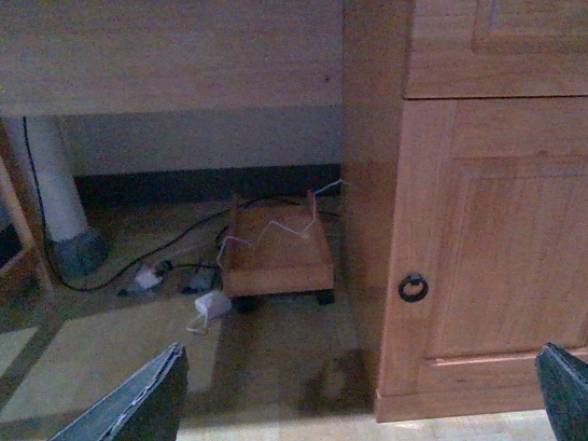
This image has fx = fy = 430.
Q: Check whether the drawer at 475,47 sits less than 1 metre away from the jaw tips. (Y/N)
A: Y.
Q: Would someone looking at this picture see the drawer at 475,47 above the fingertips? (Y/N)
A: Y.
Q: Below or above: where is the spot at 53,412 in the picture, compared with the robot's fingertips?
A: Below.
